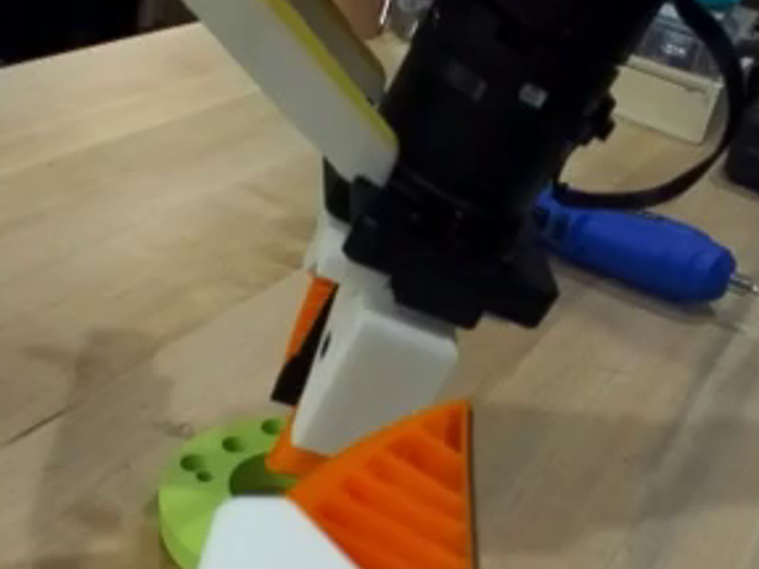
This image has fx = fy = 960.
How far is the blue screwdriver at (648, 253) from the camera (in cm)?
61.1
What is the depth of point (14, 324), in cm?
46.8
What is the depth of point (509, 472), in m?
0.448
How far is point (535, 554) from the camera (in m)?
0.408
